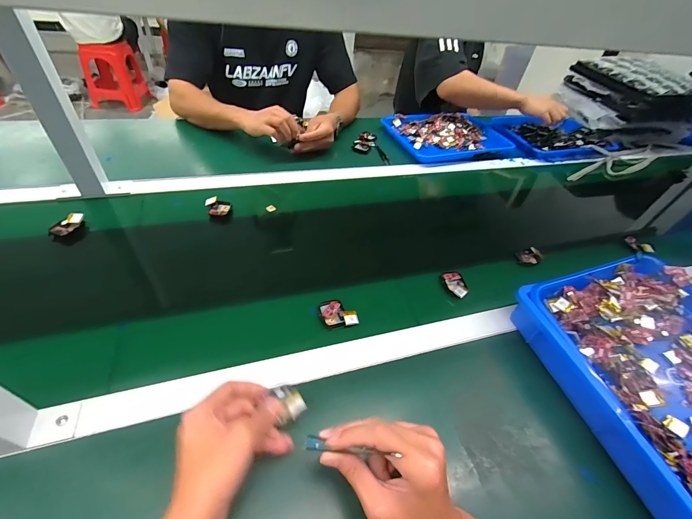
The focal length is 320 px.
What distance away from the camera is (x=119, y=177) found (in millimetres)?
965

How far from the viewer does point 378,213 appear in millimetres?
1299

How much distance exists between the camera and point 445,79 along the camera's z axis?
2.996ft

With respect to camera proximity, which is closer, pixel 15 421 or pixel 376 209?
pixel 15 421

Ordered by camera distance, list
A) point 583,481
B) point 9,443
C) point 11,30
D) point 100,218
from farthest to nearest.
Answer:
point 100,218 → point 11,30 → point 583,481 → point 9,443

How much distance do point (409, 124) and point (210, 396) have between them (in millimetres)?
875

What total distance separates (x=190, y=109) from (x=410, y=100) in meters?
0.684

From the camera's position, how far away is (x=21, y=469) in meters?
0.376

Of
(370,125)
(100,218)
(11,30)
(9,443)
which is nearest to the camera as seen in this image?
(9,443)

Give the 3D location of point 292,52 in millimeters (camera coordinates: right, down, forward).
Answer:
(-148, -577, 898)

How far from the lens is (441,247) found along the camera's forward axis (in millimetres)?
1309

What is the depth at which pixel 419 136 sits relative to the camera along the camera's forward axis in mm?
903

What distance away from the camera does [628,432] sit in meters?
0.352

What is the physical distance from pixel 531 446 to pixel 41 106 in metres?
0.812

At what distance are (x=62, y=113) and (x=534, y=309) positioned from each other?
0.761 meters

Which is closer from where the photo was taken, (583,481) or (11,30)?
(583,481)

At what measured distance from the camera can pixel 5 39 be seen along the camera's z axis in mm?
419

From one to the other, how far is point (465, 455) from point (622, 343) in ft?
0.862

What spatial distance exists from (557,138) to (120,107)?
2.650 m

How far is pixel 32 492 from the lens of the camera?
37.8 centimetres

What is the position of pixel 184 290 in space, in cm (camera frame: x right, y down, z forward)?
(-47.9, 9.3, 95.3)

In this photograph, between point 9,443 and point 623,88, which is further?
point 623,88

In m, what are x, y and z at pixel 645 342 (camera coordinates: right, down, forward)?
(0.409, 0.114, 0.439)
